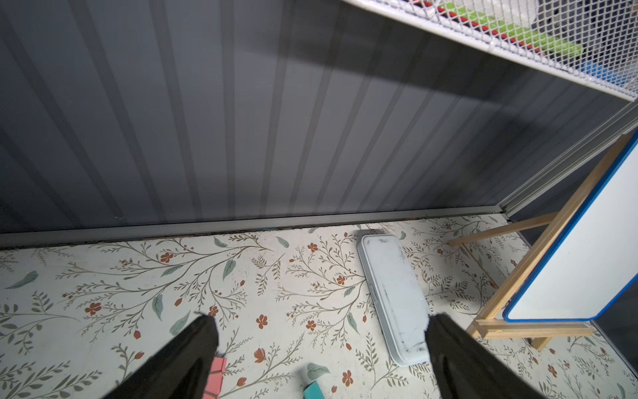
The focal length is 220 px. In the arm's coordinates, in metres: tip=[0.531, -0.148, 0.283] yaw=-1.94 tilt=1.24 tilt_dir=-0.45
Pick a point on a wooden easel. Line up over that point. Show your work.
Wooden easel: at (488, 327)
Where the gripper would land: (270, 393)
Gap right in the picture ≈ 0.298 m
Gap up in the picture ≈ 0.068 m
Picture right, in the arm's axes = (cos(yaw), sin(yaw)) = (cos(-1.94), sin(-1.94)) = (-0.361, -0.933)
Picture up, in the arm's axes = (-sin(yaw), cos(yaw)) = (0.933, -0.361)
Move = gap right × picture right + gap up × picture up = 0.298 × (-0.361, -0.933) + 0.068 × (0.933, -0.361) = (-0.044, -0.303) m
Goal = tip + move = (0.531, -0.148) + (-0.044, -0.303) = (0.487, -0.451) m
Length of the move = √((-0.044)² + (-0.303)²) = 0.306 m
Lined up before moving (within 0.02 m)? 0.306 ≥ 0.02, so no
